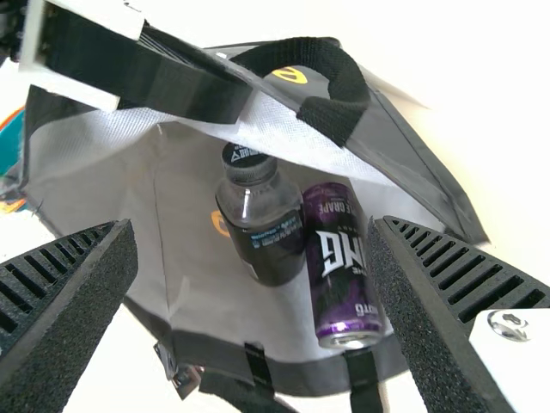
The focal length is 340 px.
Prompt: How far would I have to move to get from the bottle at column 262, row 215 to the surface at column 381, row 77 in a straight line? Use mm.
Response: 298

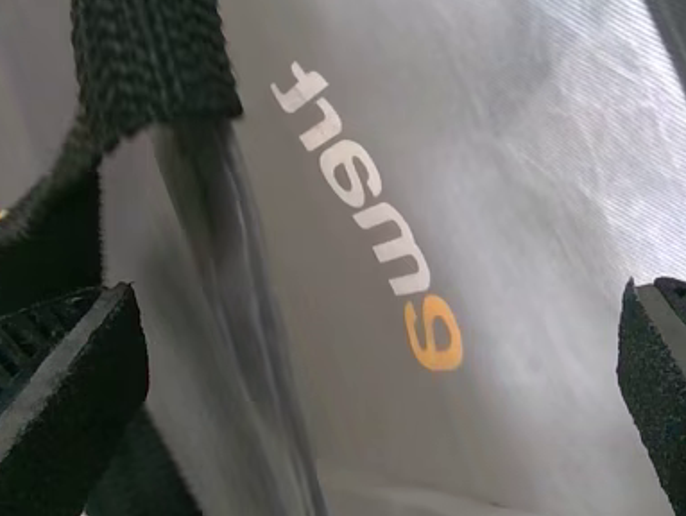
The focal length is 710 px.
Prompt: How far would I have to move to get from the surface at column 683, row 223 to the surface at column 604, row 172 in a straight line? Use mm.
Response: 26

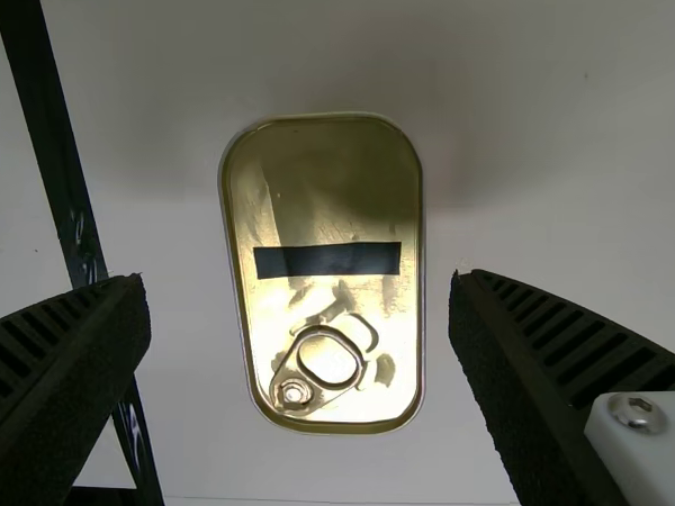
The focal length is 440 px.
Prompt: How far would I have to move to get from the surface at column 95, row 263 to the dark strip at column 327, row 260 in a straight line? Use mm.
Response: 117

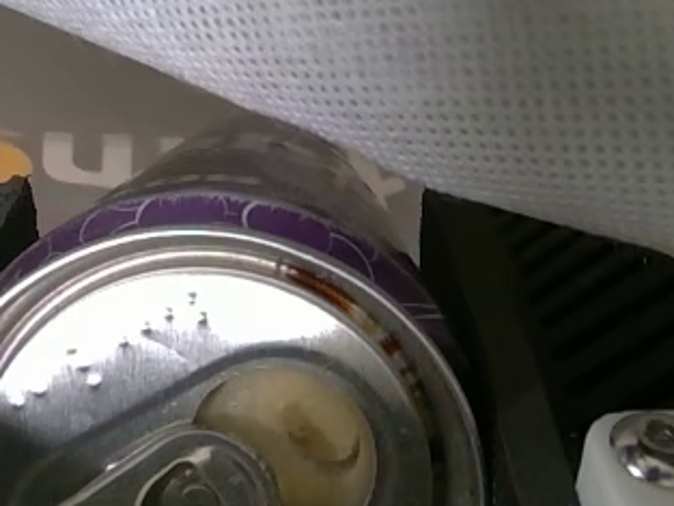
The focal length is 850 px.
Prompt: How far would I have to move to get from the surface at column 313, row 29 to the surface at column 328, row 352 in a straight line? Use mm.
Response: 33

